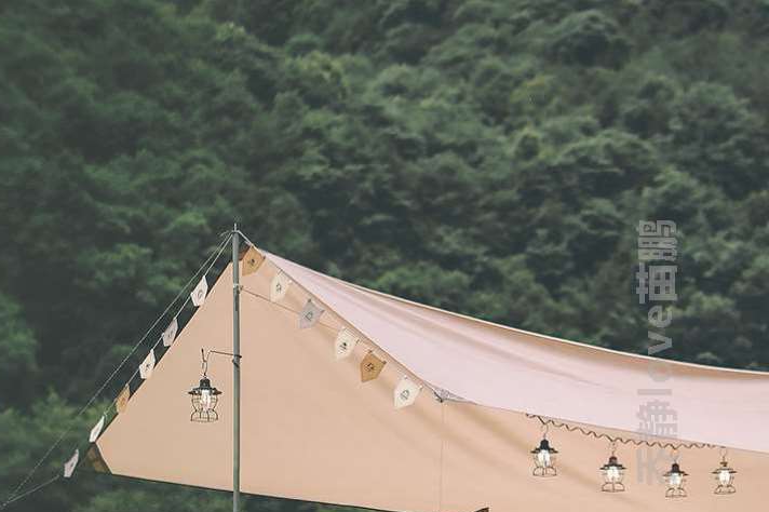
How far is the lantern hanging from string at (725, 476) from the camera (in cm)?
1282.0
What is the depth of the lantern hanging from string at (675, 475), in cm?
1257.8
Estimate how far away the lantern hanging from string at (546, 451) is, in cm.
1170.3
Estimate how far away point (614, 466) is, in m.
12.551
